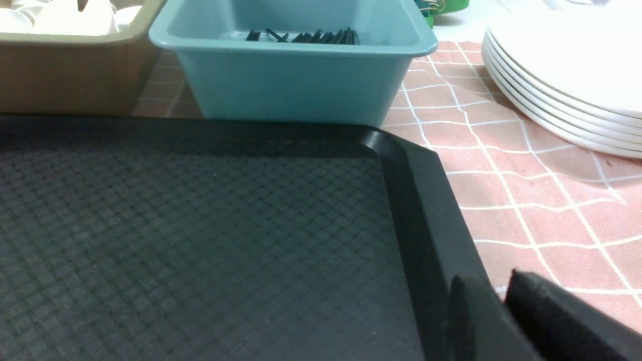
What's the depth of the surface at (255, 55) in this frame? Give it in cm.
Looks like 35.5 cm.

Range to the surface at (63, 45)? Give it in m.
Somewhere near 0.334 m.

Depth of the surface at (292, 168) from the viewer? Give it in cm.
37.5 cm or so.

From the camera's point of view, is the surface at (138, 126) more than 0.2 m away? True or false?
true

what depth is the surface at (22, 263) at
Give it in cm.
Approximately 27.9 cm.

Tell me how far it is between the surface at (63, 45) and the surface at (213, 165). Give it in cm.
Around 13.7 cm.

